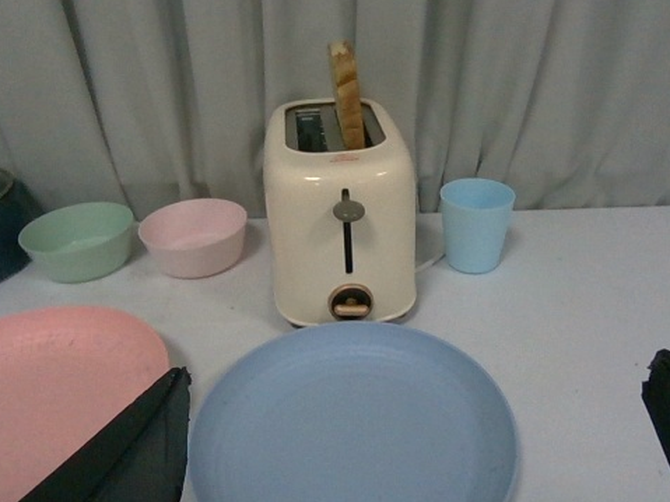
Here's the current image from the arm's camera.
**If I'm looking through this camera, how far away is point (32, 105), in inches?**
24.3 inches

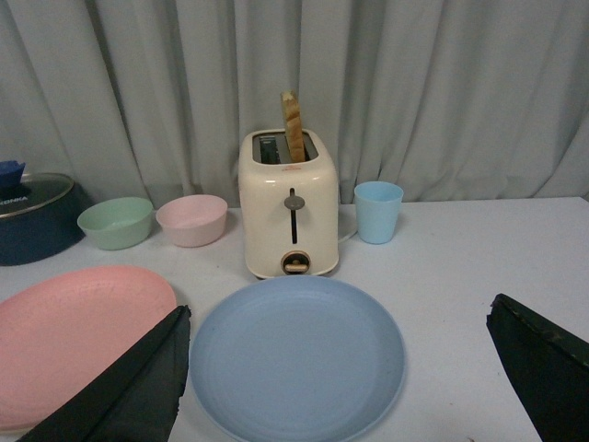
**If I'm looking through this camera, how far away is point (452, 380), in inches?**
14.8 inches

